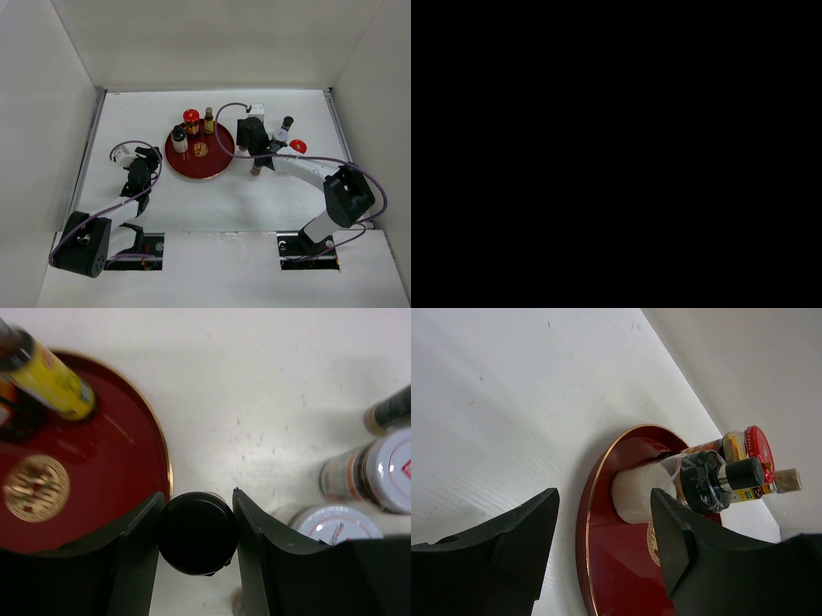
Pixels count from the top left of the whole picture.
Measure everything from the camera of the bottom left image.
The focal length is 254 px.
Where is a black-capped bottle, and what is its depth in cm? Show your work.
Location: (195, 532)
Edge pixels: (195, 575), (199, 492)
Span in the image = sqrt((199 - 195)^2 + (575 - 492)^2) = 83 px
True span ≈ 3.9 cm
Depth = focal length * true span / span in the image = 254 * 3.9 / 83 = 11.9 cm
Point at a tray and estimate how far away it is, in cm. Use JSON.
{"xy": [108, 449], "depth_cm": 27.4}
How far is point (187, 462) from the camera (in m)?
0.272
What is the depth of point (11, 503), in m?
0.266
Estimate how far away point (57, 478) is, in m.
0.270
